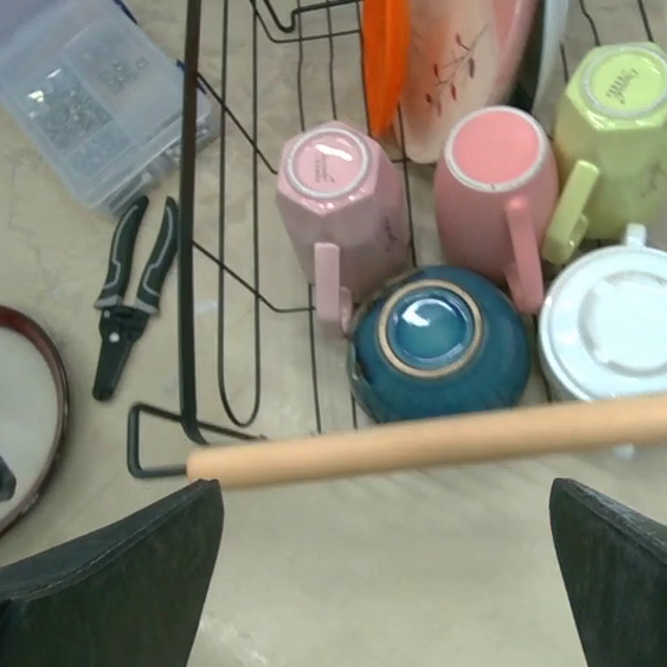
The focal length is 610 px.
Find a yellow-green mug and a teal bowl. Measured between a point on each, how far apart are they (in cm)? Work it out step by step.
Yellow-green mug: at (621, 124), depth ≈ 32.2 cm
Teal bowl: at (437, 364), depth ≈ 34.4 cm
Difference across the image ≈ 16.3 cm
Depth difference = 34.4 − 32.2 = 2.2 cm
Straight-line distance = √(difference across the image² + depth difference²) = √(16.3² + 2.2²) = 16.4 cm
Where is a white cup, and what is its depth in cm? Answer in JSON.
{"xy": [634, 330], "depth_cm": 34.7}
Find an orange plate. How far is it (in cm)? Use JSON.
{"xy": [388, 47], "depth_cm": 39.4}
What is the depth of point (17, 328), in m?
0.486
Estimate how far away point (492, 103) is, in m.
0.372
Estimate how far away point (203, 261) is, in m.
0.494
